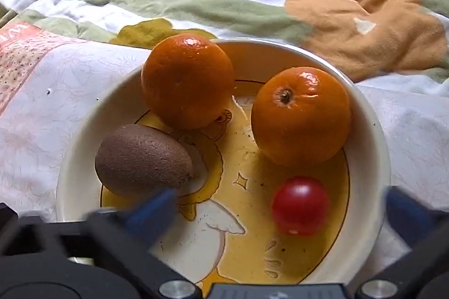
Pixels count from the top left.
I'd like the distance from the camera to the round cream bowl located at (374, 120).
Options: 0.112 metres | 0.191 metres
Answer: 0.191 metres
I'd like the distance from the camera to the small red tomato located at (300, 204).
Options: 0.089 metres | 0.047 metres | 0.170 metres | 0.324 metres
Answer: 0.170 metres
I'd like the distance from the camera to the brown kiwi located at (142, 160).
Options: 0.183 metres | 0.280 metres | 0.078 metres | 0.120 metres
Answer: 0.183 metres
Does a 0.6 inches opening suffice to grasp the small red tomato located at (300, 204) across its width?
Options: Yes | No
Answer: No
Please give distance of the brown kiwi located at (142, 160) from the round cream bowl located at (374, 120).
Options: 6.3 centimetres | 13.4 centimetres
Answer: 13.4 centimetres
